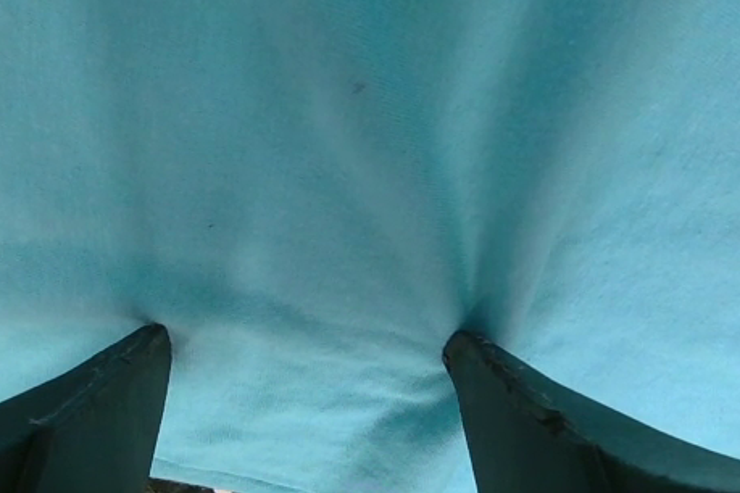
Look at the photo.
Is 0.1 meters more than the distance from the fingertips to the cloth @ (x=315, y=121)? yes
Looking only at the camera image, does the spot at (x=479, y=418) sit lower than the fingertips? yes
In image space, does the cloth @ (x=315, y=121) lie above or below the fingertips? above
